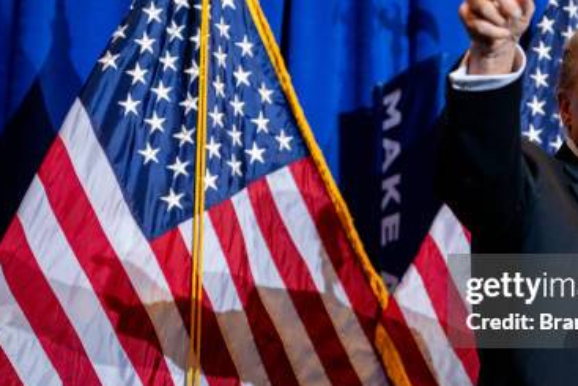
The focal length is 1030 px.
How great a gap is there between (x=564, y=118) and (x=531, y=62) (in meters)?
1.14

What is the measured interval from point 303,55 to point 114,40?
68 centimetres

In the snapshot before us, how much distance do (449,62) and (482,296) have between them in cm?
127

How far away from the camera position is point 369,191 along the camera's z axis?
2814 mm

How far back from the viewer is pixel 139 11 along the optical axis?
7.71ft

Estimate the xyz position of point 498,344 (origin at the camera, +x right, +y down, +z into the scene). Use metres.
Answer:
(0.28, 0.20, 1.36)

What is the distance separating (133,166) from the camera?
2232 mm

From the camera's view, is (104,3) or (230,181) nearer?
(230,181)

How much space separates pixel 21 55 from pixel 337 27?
88cm

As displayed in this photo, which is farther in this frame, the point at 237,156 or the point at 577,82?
the point at 237,156

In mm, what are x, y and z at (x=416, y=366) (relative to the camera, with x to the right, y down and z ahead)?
(289, 392, 2311)

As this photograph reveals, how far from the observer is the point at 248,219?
7.56 feet

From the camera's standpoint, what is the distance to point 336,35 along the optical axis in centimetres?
293

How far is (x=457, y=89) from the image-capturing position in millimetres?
1152

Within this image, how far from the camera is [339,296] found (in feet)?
7.64

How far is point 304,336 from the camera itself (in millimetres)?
2270

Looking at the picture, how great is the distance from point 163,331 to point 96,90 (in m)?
0.54

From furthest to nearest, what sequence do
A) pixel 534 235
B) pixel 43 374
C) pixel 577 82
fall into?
pixel 43 374 > pixel 577 82 > pixel 534 235

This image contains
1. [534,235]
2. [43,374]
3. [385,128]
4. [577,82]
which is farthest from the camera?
[385,128]

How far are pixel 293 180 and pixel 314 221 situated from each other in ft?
0.35

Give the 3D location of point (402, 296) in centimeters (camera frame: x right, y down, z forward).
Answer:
(26, 24, 234)

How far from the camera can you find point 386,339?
232 cm

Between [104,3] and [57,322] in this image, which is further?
[104,3]
